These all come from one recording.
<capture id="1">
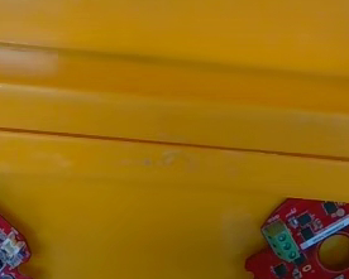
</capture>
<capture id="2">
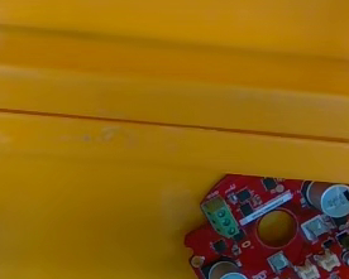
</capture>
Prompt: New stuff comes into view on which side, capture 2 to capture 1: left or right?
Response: Left

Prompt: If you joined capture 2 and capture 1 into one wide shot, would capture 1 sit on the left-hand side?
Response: Yes

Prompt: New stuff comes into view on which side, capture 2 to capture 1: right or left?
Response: Left

